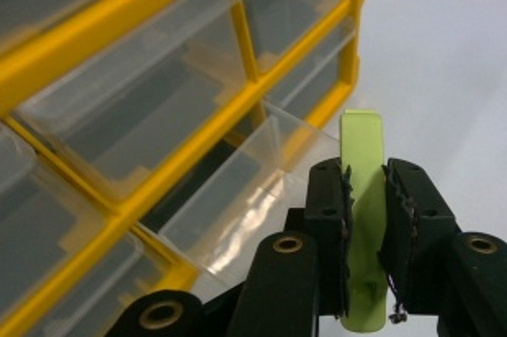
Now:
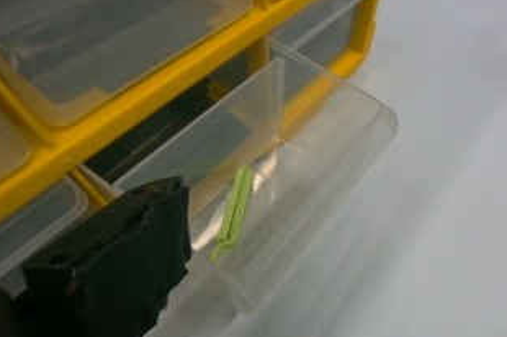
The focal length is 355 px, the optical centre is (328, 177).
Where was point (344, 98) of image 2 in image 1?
[326, 144]
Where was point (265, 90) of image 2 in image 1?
[265, 141]
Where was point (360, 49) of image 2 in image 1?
[349, 81]
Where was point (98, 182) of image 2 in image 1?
[149, 232]
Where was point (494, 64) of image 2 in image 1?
[476, 77]
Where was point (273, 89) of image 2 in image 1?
[272, 137]
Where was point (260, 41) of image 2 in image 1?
[257, 105]
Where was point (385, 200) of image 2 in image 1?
hidden
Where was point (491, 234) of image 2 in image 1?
hidden
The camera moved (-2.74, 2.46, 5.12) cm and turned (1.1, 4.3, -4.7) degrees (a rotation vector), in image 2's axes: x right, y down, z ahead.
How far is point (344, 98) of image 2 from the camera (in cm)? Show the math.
Match in image 1: (326, 144)
Lens distortion: small
Corrected for the turn = (326, 144) rotated by (-1.1, -4.3, 4.7) degrees = (302, 150)
Shift in y = 150 - 98 = 52 px
Pixels from centre = 150 - 177 = -27 px
Depth = (focal length * move down - pixels from centre * move ahead) / shift = (355 * 2.46 - (-27) * 5.12) / 52 = (873.3 - (-138.24)) / 52 = 1011.54 / 52 = 19.5 cm
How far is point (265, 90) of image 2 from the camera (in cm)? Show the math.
Match in image 1: (265, 141)
Lens distortion: small
Corrected for the turn = (265, 141) rotated by (-1.1, -4.3, 4.7) degrees = (240, 141)
Shift in y = 141 - 90 = 51 px
Pixels from centre = 141 - 177 = -36 px
Depth = (focal length * move down - pixels from centre * move ahead) / shift = (355 * 2.46 - (-36) * 5.12) / 51 = (873.3 - (-184.32)) / 51 = 1057.62 / 51 = 20.7 cm
